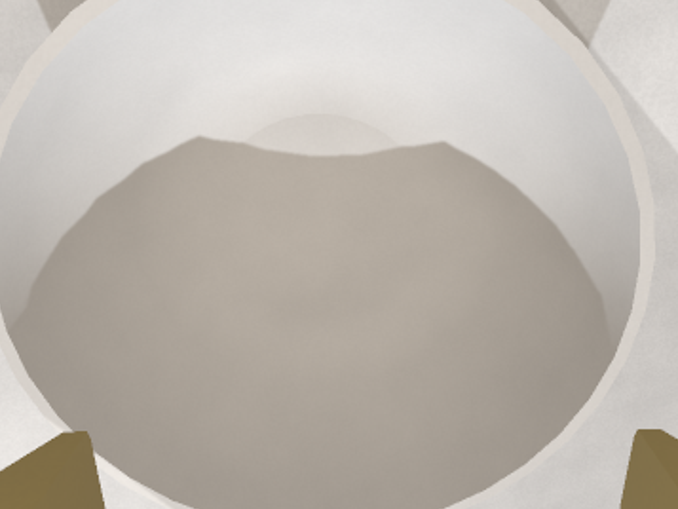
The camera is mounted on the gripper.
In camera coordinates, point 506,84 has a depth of 160 mm.
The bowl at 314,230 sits 195 mm from the camera.
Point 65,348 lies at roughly 174 mm from the camera.
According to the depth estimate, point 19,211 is 157 mm from the camera.
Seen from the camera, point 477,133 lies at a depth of 177 mm.
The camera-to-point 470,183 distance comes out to 187 mm.
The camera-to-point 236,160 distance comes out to 187 mm.
